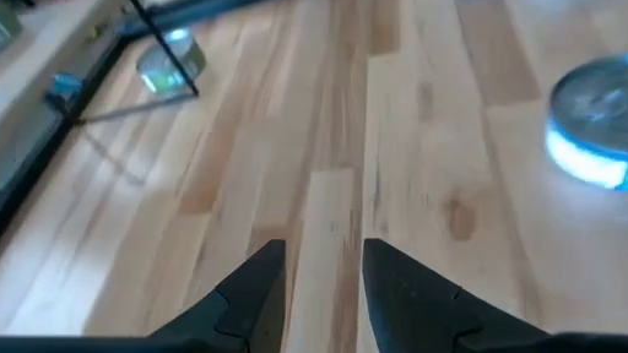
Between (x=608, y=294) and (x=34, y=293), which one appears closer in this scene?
(x=608, y=294)

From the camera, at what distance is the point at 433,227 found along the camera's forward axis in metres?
0.261

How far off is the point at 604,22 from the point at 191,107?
0.397 metres

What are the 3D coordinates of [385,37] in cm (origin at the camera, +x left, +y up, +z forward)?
(-7.3, 14.4, 42.0)

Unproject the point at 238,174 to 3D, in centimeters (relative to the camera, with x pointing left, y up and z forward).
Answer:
(6.9, 0.2, 35.7)

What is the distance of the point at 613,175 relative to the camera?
230mm

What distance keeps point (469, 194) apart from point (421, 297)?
0.701ft

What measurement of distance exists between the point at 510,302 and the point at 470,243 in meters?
0.041

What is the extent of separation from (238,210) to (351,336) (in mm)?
144

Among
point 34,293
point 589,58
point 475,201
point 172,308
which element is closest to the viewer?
point 475,201

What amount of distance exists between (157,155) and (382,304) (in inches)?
15.04

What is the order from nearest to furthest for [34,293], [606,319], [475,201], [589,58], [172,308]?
[606,319], [475,201], [172,308], [589,58], [34,293]

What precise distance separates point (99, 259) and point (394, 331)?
34.0 cm

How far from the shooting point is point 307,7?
0.522 metres

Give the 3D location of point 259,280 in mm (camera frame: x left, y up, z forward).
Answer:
(11, -20, 77)

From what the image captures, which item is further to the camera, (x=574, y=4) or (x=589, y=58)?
(x=574, y=4)

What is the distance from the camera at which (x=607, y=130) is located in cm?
23.2

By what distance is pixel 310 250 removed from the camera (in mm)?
280

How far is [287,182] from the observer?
1.087ft

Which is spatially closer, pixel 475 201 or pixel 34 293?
pixel 475 201

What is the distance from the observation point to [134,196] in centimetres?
38.7

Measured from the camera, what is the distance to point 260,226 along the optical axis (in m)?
0.309

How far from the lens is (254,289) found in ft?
0.239
